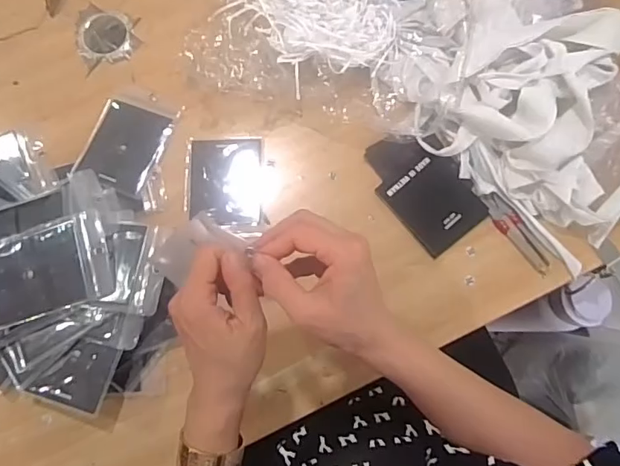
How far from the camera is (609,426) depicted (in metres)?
0.954

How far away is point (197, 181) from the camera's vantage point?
56.4 cm

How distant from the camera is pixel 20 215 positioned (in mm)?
511

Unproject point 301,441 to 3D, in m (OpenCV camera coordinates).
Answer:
(-0.008, 0.190, 0.460)

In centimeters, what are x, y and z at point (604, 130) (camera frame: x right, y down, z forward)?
(32.0, -11.1, 55.3)

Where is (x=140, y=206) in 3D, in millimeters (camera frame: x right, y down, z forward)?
(-189, -29, 547)

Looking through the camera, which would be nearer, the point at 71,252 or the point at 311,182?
the point at 71,252

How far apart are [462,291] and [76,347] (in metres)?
0.398

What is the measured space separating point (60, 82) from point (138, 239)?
0.826 ft

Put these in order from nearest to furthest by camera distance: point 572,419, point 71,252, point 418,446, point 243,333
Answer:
point 243,333
point 418,446
point 71,252
point 572,419

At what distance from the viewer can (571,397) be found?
1.045m

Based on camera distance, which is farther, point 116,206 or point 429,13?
point 429,13

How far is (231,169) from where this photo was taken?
22.33 inches

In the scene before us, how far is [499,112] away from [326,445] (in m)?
0.374

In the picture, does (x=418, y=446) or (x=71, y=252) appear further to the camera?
(x=71, y=252)

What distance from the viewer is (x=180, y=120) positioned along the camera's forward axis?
578 mm

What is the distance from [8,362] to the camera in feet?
1.585

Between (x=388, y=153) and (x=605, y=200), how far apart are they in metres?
0.229

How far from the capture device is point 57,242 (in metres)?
0.485

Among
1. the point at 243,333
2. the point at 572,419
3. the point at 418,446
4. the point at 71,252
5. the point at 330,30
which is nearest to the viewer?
the point at 243,333

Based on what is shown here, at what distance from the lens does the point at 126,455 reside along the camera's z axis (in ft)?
1.661

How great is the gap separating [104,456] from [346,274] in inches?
13.53

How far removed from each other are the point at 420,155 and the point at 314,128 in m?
0.124
